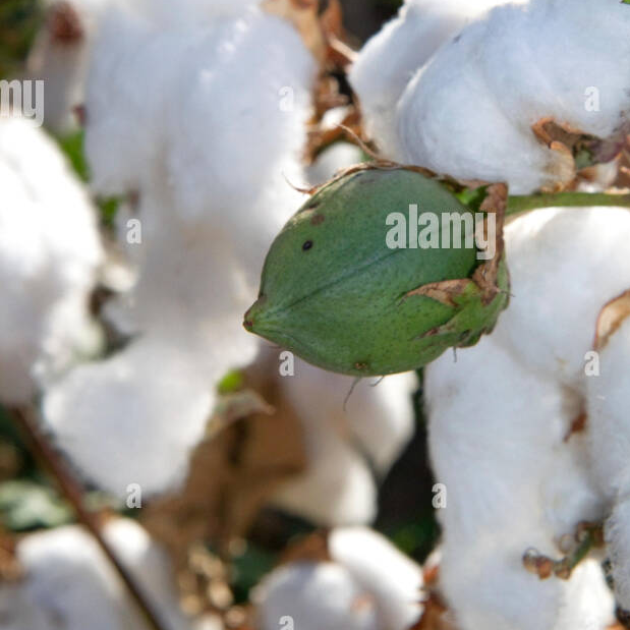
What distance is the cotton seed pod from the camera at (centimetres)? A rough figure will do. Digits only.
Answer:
33
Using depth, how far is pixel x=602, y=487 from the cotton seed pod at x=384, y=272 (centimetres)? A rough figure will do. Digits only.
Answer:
7
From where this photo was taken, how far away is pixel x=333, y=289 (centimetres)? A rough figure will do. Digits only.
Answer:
34
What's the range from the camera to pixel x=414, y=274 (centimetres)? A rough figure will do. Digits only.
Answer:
34
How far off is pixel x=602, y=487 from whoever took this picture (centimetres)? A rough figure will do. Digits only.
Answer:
38
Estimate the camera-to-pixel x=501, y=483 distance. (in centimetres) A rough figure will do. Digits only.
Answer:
39
